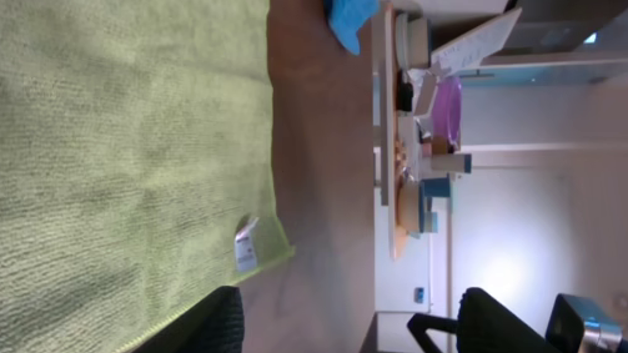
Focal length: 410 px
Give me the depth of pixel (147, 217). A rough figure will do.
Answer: ~20 centimeters
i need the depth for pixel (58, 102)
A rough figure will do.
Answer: ~16 centimeters
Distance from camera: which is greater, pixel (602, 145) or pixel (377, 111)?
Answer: pixel (602, 145)
